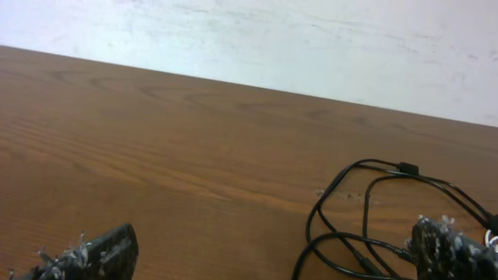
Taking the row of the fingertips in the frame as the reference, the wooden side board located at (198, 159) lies above it.
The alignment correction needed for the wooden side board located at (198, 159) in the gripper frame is 9.7 centimeters left and 9.4 centimeters down.
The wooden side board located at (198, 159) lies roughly 29.5 centimeters from the fingertips.
